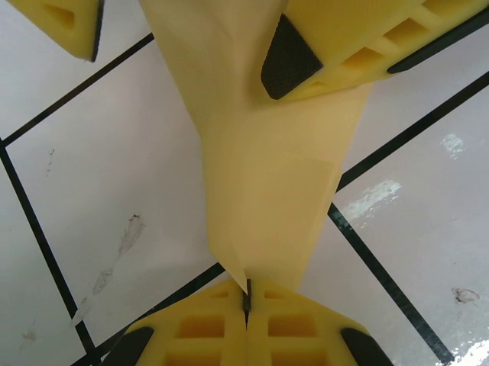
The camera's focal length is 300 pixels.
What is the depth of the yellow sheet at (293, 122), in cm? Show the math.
Physical size ≈ 6.2 cm
Endpoints: (202, 148), (362, 104)
Size in pixels = √((362 − 202)² + (148 − 104)²) = 166 px
Depth = focal length × physical size / size in pixels = 300 × 6.2 / 166 = 11.2 cm
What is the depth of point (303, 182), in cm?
10.8
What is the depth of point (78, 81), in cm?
13.5
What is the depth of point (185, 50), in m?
0.12
